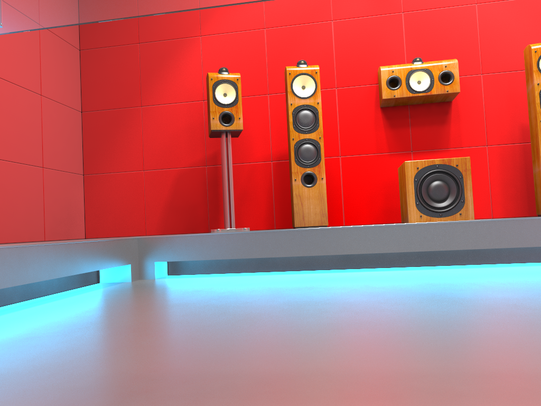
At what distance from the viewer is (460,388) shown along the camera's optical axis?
2.42 ft

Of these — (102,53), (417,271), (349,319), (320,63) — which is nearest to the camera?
(349,319)

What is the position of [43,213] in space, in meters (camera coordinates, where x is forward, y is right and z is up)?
(3.16, -1.54, -0.07)

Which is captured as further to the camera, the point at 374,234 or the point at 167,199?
the point at 167,199

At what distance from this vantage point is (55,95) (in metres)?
3.38

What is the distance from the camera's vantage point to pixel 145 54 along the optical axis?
143 inches

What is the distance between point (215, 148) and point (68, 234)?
125 centimetres

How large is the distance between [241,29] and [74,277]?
217cm

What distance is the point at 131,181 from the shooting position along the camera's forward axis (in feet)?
11.9

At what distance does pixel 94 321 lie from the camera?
148 centimetres

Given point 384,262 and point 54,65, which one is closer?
point 384,262

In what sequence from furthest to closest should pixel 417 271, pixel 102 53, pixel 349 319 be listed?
pixel 102 53
pixel 417 271
pixel 349 319

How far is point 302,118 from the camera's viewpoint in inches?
113

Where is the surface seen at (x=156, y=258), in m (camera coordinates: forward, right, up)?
(2.73, -0.67, -0.32)

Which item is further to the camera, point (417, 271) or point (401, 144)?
point (401, 144)

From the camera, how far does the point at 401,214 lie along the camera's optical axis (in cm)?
298

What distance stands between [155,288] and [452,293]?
53.5 inches

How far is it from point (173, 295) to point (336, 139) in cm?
186

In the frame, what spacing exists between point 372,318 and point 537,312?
0.45 metres

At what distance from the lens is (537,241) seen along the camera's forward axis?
7.90ft

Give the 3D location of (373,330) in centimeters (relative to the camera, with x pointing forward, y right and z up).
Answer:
(116, 26, -32)

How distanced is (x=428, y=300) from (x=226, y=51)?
2608mm

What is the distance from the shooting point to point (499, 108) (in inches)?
127
